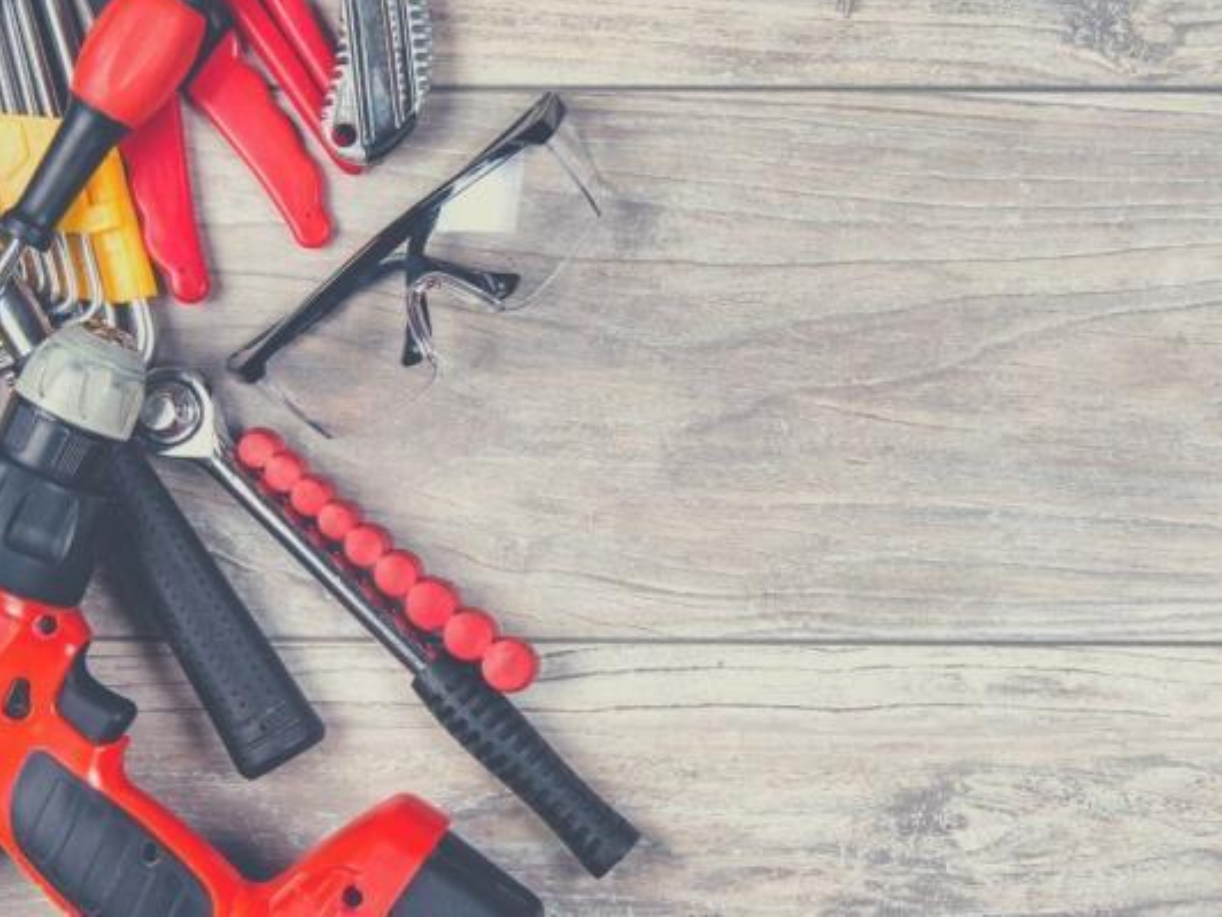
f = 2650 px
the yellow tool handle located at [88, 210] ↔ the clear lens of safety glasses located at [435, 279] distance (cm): 13.2
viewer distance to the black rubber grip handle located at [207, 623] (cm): 98.5
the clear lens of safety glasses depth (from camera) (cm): 100.7
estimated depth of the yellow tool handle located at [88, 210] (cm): 98.6
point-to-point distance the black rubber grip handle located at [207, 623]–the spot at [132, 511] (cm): 5.1
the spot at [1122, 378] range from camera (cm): 102.2
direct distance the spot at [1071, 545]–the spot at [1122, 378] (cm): 6.8
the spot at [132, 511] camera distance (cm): 98.0
